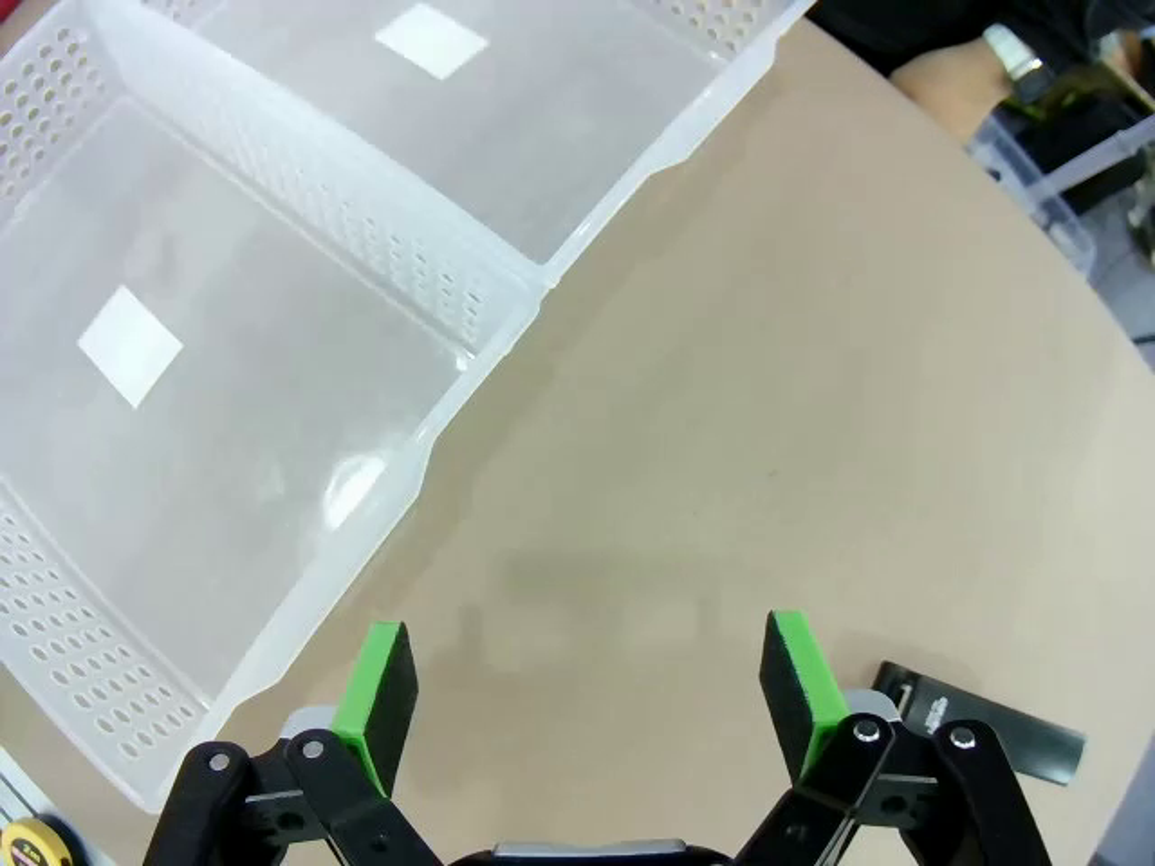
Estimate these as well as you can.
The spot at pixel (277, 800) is 166 mm above the table.
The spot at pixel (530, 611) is 0 mm above the table.
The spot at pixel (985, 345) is 0 mm above the table.
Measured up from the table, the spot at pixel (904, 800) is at 178 mm.
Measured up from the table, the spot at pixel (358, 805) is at 172 mm.
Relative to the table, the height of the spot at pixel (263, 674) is 75 mm.
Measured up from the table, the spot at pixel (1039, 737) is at 54 mm.
